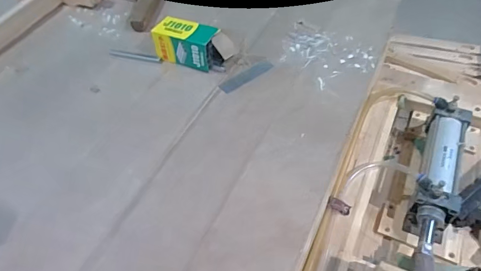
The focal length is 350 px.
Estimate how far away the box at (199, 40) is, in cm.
64.4
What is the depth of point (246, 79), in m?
0.625
